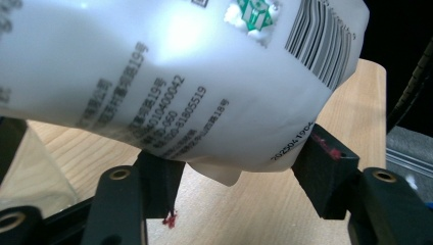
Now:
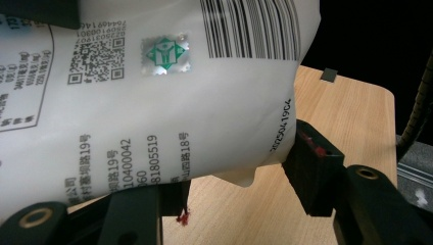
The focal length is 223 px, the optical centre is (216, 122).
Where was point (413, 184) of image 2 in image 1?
[404, 170]
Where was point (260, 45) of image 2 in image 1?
moved
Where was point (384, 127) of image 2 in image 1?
[375, 97]
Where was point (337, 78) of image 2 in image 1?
hidden
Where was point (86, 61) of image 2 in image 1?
out of view
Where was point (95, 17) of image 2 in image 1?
out of view
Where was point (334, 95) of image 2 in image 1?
hidden
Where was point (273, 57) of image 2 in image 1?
moved
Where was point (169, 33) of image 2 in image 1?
out of view
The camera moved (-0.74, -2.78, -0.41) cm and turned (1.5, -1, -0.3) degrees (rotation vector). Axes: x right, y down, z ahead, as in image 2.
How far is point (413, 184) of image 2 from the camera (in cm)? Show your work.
Same point in image 1: (404, 170)
Lens distortion: small
With the camera's turn undone = (404, 170) rotated by (-1.5, 1, 0.3) degrees = (412, 178)
Shift in y = 178 - 184 = -6 px, too small to triangulate
Estimated depth ≈ 101.4 cm
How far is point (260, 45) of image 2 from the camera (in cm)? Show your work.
Same point in image 1: it moved, so can't triangulate
Estimated depth ≈ 6.0 cm
